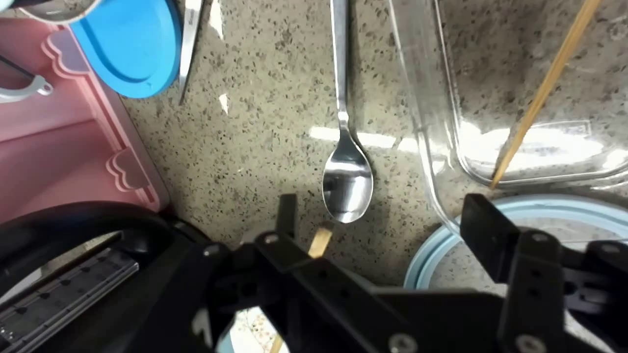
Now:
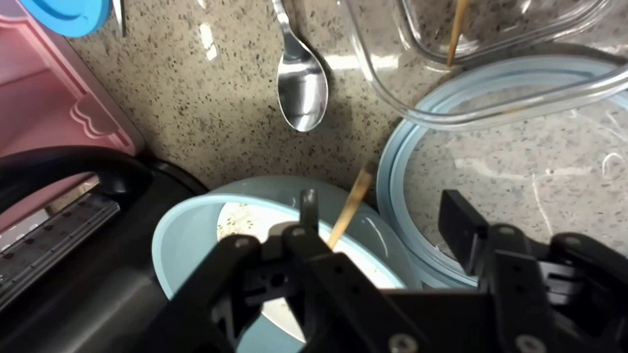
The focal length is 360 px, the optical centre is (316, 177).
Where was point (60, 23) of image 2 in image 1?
[121, 83]
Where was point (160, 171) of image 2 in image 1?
[177, 230]
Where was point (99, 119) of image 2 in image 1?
[132, 174]
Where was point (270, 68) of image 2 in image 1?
[318, 158]
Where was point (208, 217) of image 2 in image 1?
hidden
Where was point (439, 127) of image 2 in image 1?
hidden
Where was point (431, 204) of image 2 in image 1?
hidden
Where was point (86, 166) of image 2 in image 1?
[115, 224]
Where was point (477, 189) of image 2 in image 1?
hidden
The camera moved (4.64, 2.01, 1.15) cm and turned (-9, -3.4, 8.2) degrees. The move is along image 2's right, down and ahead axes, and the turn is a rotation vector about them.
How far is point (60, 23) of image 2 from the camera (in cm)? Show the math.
Same point in image 1: (121, 83)
Lens distortion: small
Corrected for the turn = (121, 83) rotated by (9, 3.4, -8.2) degrees = (124, 52)
Shift in x = 124 - 60 = 64 px
Pixels from centre = 124 - 316 = -192 px
Depth = (focal length * move right - pixels from centre * move ahead) / shift = (360 * 4.64 - (-192) * 1.15) / 64 = (1670.4 - (-220.8)) / 64 = 1891.2 / 64 = 29.6 cm
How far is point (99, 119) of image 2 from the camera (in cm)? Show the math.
Same point in image 1: (132, 174)
Lens distortion: small
Corrected for the turn = (132, 174) rotated by (9, 3.4, -8.2) degrees = (154, 142)
Shift in x = 154 - 99 = 55 px
Pixels from centre = 154 - 316 = -162 px
Depth = (focal length * move right - pixels from centre * move ahead) / shift = (360 * 4.64 - (-162) * 1.15) / 55 = (1670.4 - (-186.3)) / 55 = 1856.7 / 55 = 33.8 cm
